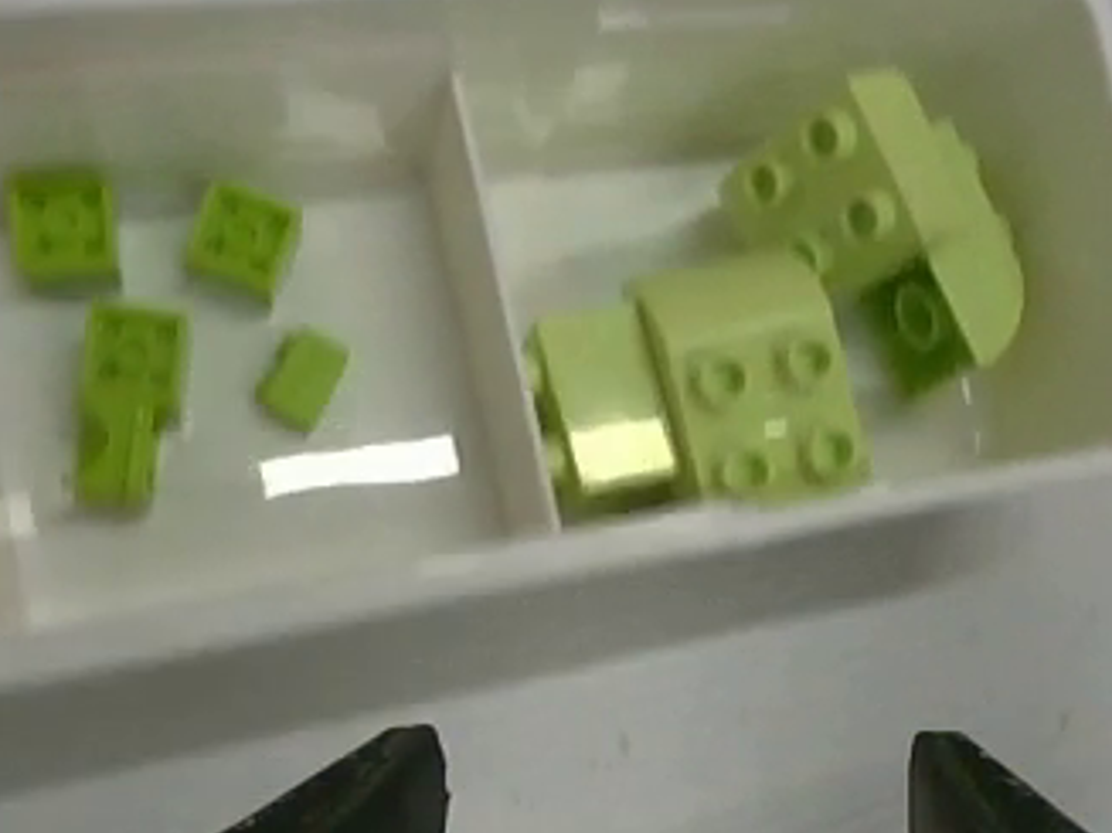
If the arms must not cross, with one working from the image's left and the other from its right, which object goes to the right arm, the green lego @ (x=243, y=239) or the green brick @ (x=62, y=219)?
Answer: the green lego
After rotating the image a quarter turn to the right, would the green brick @ (x=62, y=219) sit above or below the green lego @ (x=243, y=239)?
Answer: above
